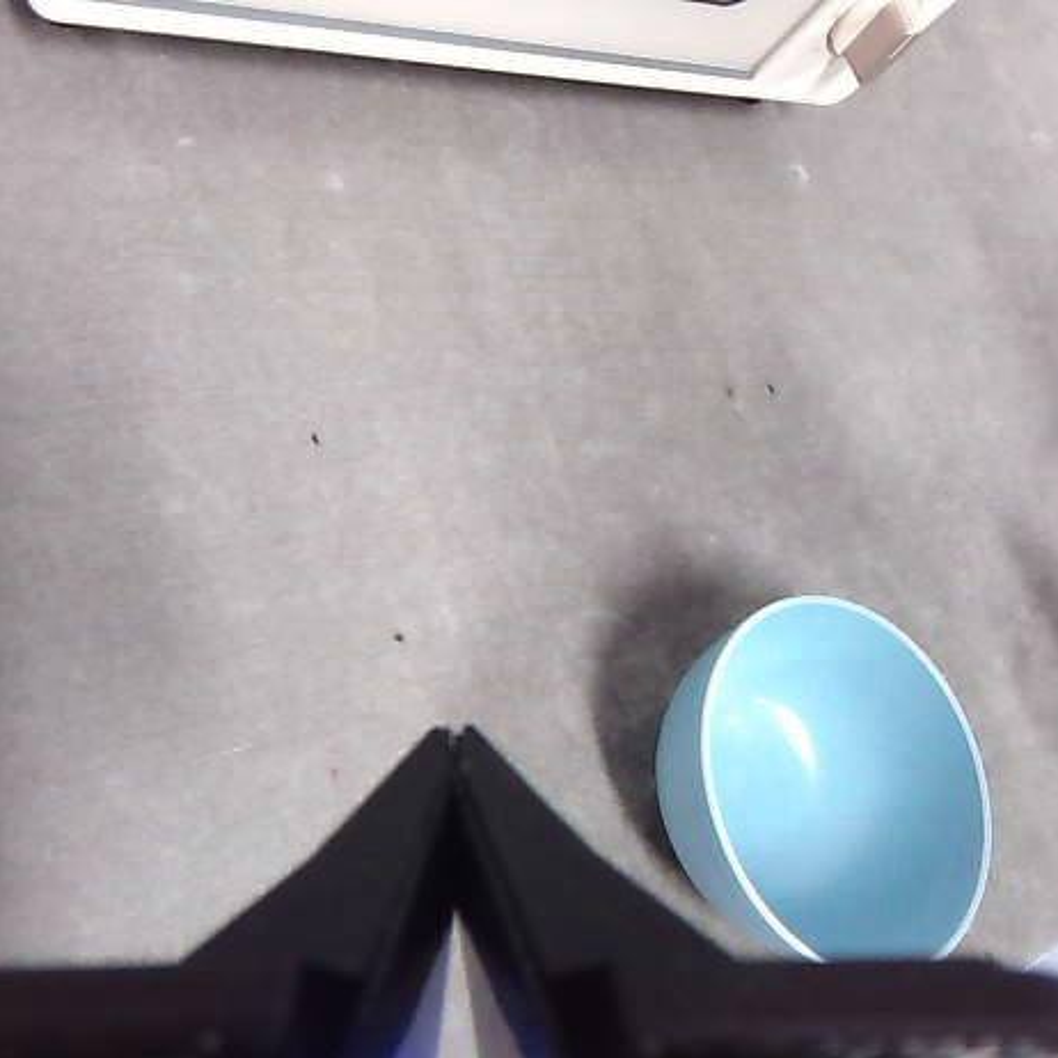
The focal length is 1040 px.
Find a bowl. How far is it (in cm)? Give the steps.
Pixel: (825, 800)
Opposite edges: (658, 781), (983, 773)
Size in the image = √((983 - 658)² + (781 - 773)²) = 325 px
Actual size ≈ 11.6 cm
Depth = focal length × actual size / size in the image = 1040 × 11.6 / 325 = 37.1 cm
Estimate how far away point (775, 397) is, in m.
0.454
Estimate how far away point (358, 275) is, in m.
0.378
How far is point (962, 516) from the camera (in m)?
0.485
